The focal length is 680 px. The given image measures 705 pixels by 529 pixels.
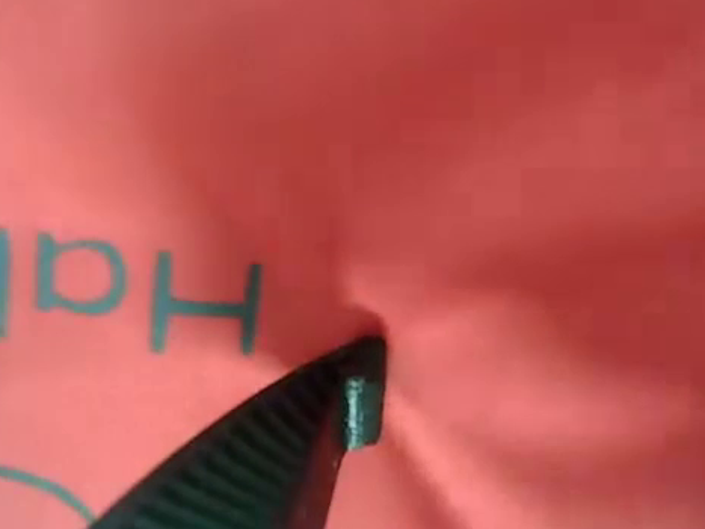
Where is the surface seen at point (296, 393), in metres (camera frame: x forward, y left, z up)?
(0.112, 0.009, -0.021)

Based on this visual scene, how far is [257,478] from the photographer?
0.10 meters

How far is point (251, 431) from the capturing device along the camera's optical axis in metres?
0.10

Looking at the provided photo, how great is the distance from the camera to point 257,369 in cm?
13.3

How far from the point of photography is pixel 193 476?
3.72 inches

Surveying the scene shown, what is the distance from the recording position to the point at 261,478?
96mm

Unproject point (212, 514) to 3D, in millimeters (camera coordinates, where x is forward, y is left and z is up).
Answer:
(90, 18, -32)

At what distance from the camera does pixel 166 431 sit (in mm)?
139

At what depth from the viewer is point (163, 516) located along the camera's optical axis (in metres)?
0.09

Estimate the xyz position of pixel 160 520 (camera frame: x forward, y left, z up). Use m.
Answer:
(0.088, 0.023, -0.031)

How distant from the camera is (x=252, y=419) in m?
0.10

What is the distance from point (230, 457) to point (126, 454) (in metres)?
0.05

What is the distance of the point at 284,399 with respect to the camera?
11.0 cm
